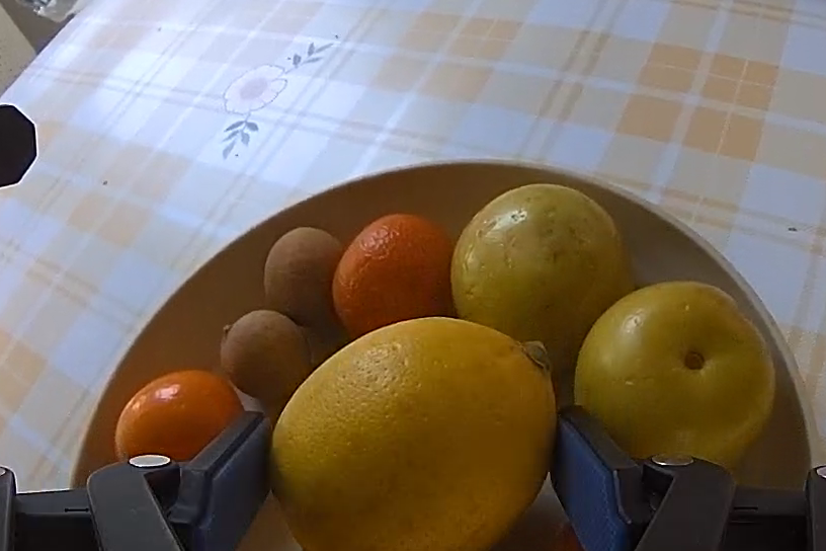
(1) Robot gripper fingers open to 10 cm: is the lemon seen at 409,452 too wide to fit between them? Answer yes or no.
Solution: No
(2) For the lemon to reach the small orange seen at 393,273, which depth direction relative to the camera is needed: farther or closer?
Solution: Farther
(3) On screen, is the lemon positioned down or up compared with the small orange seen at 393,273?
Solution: Down
